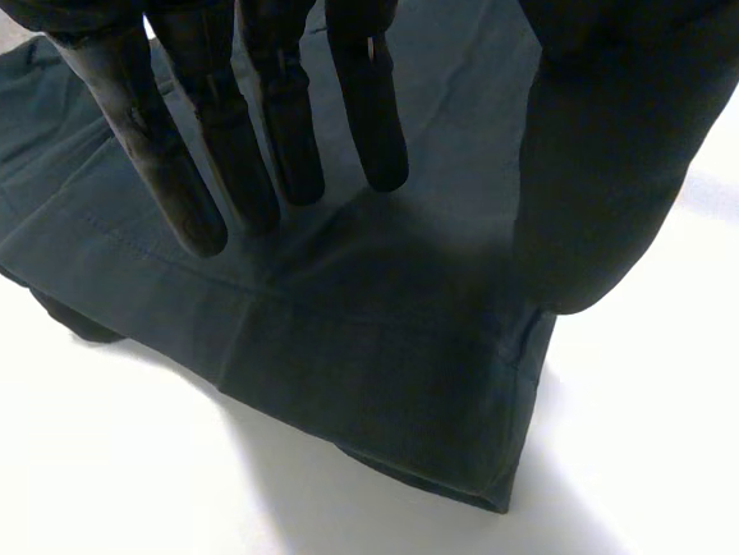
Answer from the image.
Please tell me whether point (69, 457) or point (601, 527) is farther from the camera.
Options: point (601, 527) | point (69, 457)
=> point (69, 457)
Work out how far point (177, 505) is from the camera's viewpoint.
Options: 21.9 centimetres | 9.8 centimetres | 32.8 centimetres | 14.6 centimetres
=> 21.9 centimetres
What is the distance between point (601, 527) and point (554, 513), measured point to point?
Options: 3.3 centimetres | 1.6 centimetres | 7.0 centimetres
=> 1.6 centimetres
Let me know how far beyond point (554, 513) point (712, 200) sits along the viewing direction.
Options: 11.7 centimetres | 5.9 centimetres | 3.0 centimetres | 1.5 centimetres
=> 5.9 centimetres
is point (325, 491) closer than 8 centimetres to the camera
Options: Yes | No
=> No
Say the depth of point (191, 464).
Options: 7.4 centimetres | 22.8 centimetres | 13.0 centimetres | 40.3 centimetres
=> 22.8 centimetres
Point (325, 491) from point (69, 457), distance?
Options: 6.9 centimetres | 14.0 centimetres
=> 14.0 centimetres
